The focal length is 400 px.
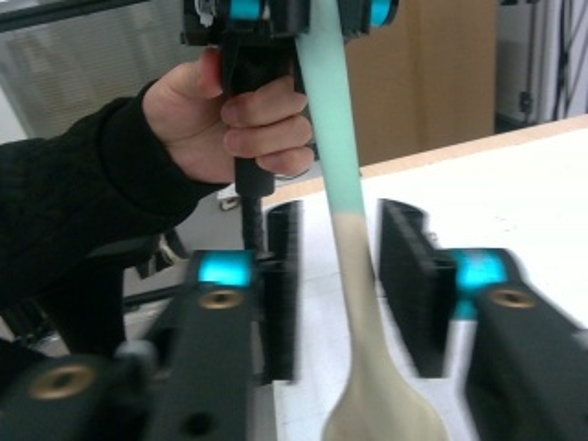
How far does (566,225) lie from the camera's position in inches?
14.55

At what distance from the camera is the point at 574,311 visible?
27.9 centimetres

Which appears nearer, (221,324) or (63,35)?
(221,324)

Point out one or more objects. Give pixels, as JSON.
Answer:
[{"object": "spatula", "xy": [351, 276]}]

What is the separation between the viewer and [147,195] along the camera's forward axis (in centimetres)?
27.9

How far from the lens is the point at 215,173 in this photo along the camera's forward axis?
0.882 ft

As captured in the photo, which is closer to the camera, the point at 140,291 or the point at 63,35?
the point at 140,291

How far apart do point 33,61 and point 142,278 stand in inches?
45.90

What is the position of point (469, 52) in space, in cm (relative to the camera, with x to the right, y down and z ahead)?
(77.9, -74.7, 175.0)

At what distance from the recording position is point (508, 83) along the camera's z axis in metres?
2.092

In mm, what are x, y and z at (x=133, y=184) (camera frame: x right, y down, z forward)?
(-110, -24, 274)

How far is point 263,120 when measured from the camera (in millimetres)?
213

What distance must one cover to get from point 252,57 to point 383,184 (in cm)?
34.3

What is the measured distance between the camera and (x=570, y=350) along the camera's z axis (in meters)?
0.054

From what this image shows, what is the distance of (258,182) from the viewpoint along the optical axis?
0.785 feet

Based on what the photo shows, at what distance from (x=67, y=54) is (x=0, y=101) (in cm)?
38.6

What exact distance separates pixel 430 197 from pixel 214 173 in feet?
0.972

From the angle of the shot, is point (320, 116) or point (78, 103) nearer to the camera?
point (320, 116)
